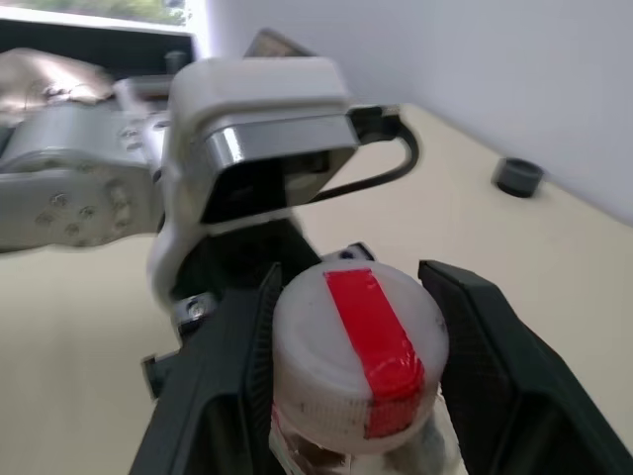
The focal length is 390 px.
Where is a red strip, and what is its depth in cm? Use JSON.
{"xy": [392, 365], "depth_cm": 7.2}
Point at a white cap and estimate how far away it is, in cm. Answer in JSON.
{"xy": [357, 383], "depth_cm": 7.0}
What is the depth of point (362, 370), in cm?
7.2
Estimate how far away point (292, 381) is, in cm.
7.6
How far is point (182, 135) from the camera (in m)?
0.101
